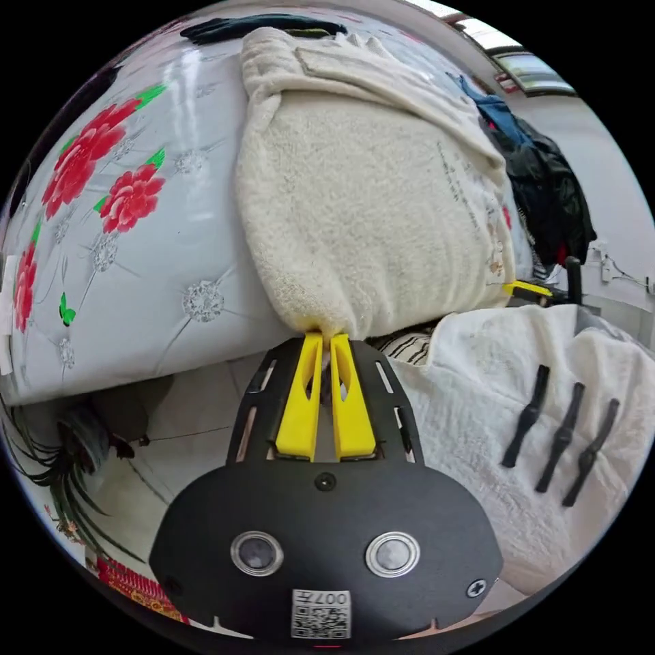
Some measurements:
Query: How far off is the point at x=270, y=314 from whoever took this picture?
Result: 133 mm.
